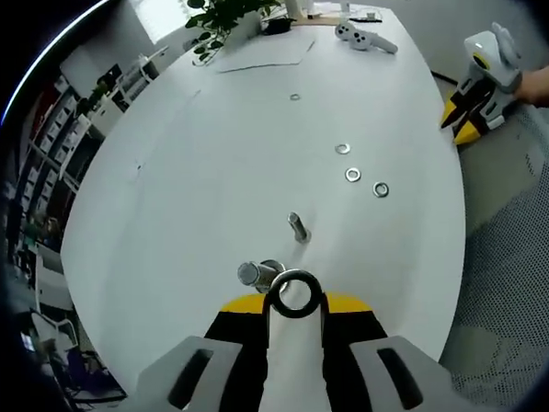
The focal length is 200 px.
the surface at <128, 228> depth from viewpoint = 30.1cm
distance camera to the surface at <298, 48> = 41.9cm
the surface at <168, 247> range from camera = 25.3cm
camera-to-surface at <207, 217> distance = 25.4cm
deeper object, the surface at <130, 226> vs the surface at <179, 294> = the surface at <130, 226>
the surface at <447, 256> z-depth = 14.9cm
